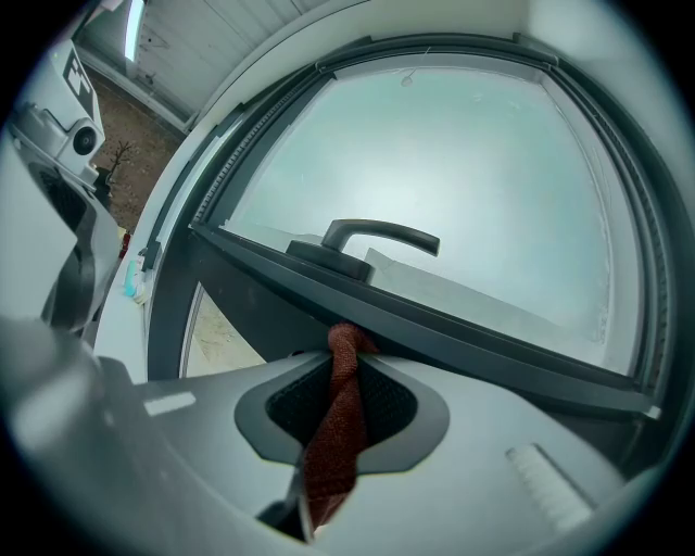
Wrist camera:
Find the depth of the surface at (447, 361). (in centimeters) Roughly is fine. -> 7 centimeters
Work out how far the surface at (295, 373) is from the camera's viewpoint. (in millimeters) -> 67 millimeters
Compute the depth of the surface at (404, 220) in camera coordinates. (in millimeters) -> 193 millimeters
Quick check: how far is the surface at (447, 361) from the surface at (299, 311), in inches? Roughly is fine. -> 5 inches
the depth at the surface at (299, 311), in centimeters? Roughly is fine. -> 14 centimeters
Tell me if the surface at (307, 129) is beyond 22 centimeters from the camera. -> yes
